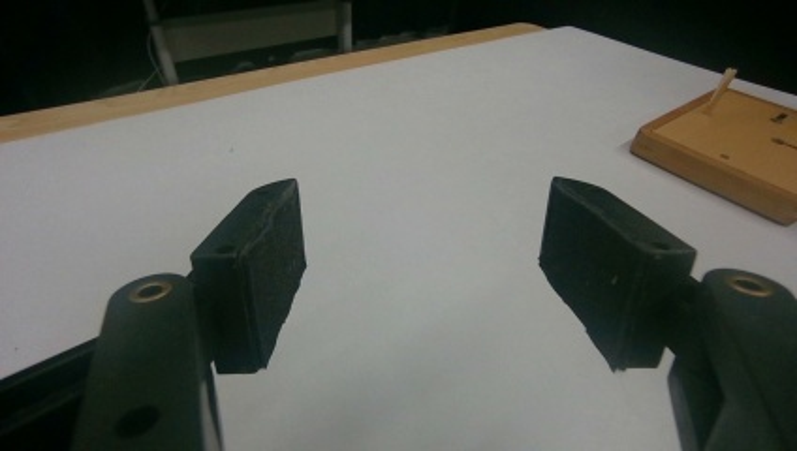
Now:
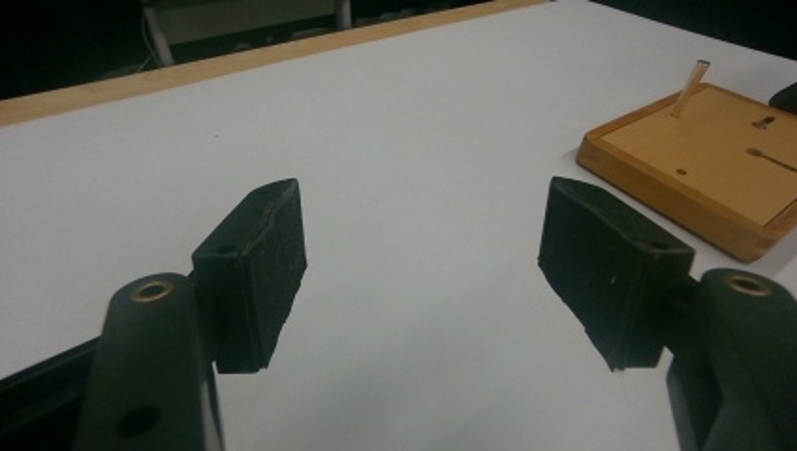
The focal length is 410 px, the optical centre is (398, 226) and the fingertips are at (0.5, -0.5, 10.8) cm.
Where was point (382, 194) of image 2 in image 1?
[389, 201]
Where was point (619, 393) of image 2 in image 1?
[615, 392]
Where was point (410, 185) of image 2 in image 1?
[417, 193]
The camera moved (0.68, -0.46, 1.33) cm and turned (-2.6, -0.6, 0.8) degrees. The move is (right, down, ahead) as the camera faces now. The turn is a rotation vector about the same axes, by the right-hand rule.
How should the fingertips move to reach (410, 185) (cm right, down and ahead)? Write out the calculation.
In image 1: (417, 193)
Lens distortion: small, but the point shifts too little to triangulate reliably
Depth ≈ 27.6 cm
Right of the camera = (x - centre x) × depth / focal length = (410 - 398) × 27.6 / 410 = 0.8 cm
Down from the camera = (y - centre y) × depth / focal length = (185 - 226) × 27.6 / 410 = -2.8 cm
Offset = (right, down, depth) - fingertips = (0.8, -2.8, 27.6) - (0.5, -0.5, 10.8) = (0.3, -2.3, 16.8) cm
Between the fingers? no
